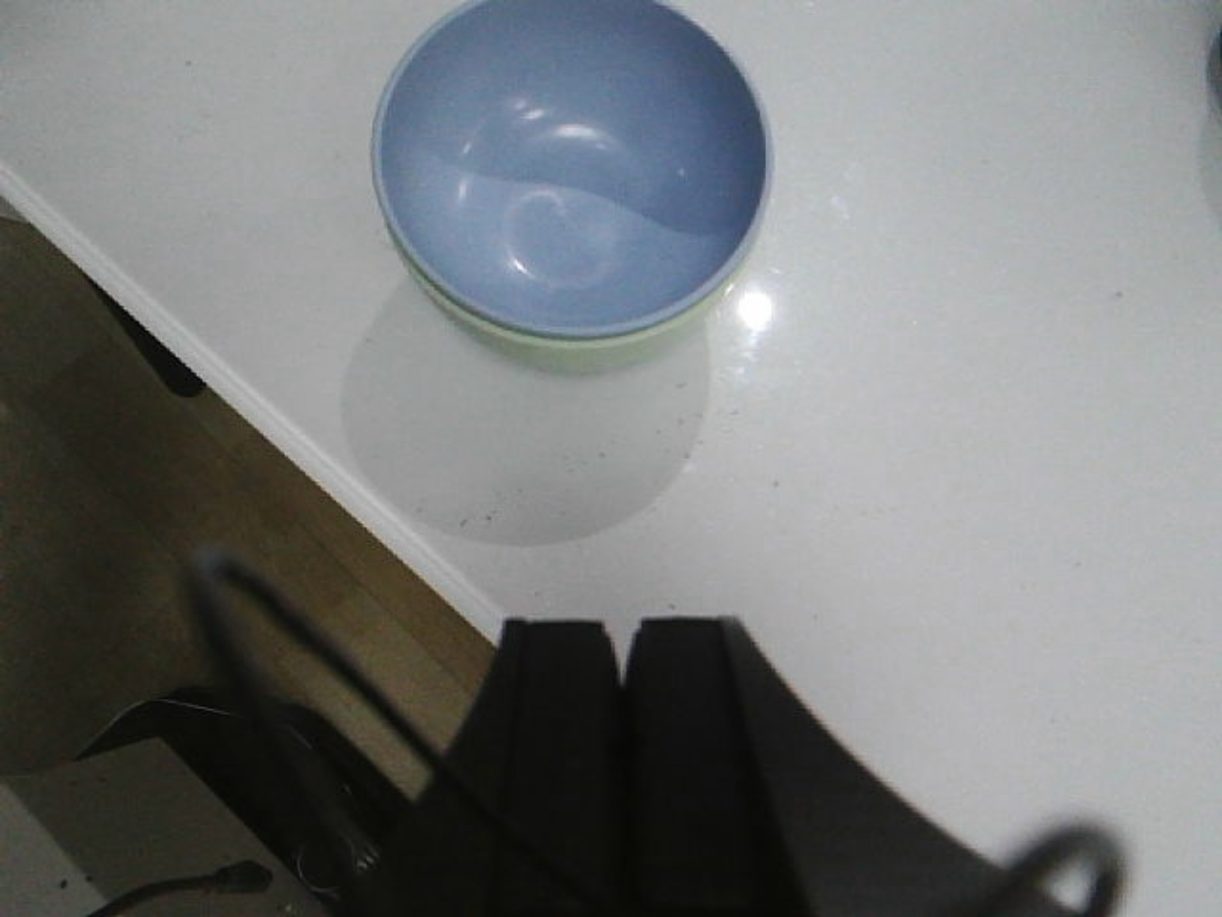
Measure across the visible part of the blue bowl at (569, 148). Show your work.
Physical size: about 13.3 cm
Opposite edges: (375, 170), (768, 170)
Size in pixels = 768 - 375 = 393 px
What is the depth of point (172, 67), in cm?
42.2
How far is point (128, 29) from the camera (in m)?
0.430
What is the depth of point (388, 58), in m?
0.429
